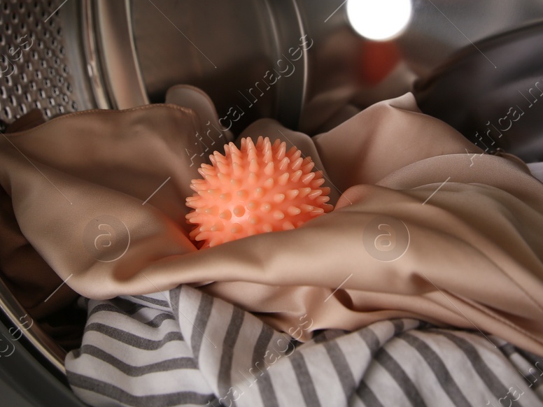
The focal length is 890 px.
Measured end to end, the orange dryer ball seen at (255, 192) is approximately 6.6 cm.
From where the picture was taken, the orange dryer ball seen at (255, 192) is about 42.0 cm away.
